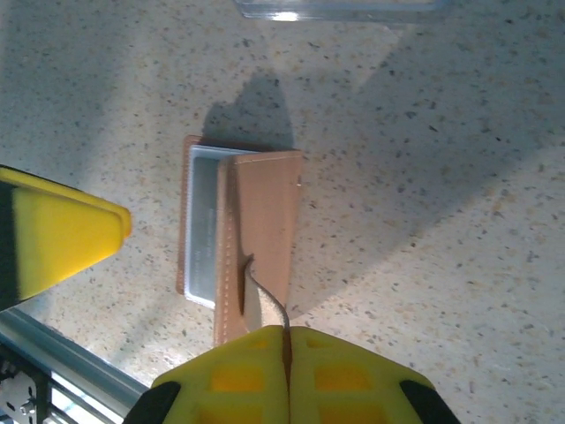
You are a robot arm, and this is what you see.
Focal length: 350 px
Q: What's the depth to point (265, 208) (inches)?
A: 6.2
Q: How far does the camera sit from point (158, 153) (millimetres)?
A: 228
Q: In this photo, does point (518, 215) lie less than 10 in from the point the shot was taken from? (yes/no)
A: yes
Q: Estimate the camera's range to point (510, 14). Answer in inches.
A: 5.4
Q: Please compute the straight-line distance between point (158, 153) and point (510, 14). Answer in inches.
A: 7.9
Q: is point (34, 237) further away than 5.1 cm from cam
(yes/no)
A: yes
